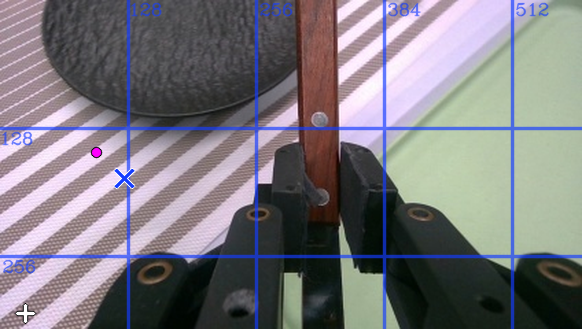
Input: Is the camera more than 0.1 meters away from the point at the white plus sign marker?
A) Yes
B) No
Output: A
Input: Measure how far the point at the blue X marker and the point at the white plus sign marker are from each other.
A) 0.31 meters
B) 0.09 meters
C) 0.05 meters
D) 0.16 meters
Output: B
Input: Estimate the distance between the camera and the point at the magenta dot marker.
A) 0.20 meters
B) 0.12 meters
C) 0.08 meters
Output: A
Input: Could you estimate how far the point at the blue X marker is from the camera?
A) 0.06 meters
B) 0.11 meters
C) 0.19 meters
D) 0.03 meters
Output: C
